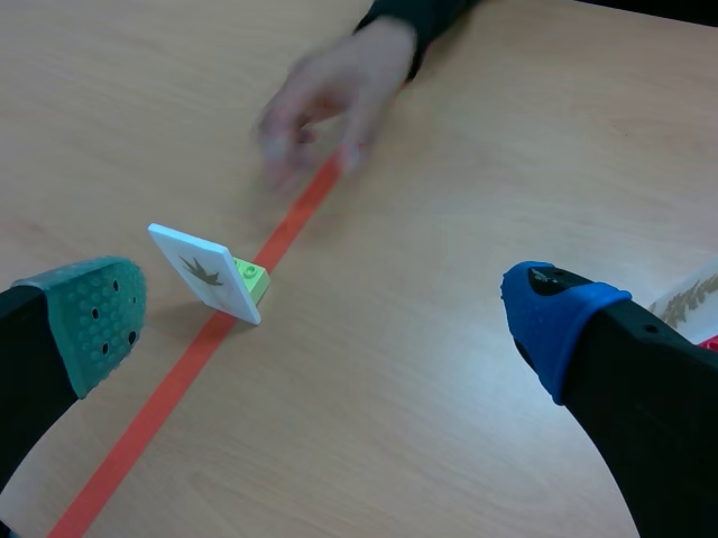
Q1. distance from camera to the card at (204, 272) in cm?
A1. 29.5 cm

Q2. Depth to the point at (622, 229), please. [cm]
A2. 36.8 cm

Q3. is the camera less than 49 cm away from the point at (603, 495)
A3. yes

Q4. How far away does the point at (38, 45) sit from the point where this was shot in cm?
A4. 54.2 cm

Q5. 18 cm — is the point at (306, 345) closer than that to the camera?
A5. no

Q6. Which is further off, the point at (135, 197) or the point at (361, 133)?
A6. the point at (135, 197)

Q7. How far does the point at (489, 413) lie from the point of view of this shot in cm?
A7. 30.1 cm

